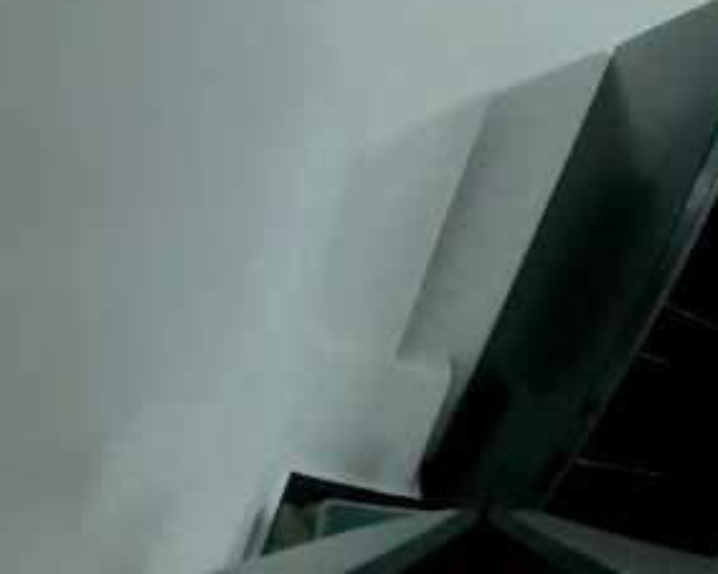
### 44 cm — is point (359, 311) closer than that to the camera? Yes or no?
No.

